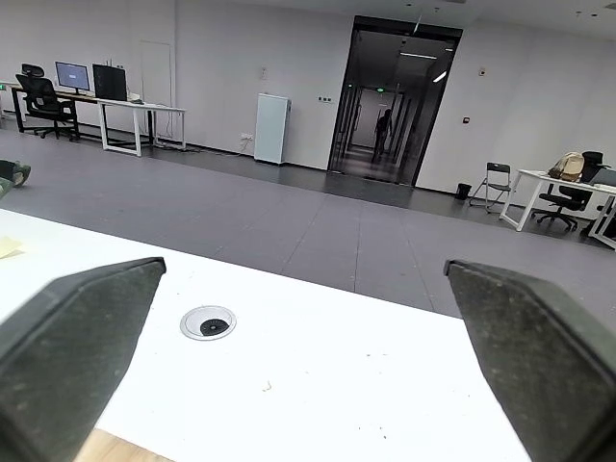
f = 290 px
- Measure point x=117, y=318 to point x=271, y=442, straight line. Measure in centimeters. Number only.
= 19.1
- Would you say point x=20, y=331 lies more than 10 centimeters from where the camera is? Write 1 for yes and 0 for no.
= 0
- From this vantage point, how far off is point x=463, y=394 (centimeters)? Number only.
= 28.8
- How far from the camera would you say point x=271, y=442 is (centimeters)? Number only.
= 21.7
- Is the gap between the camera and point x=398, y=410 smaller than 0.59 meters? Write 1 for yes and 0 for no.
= 1
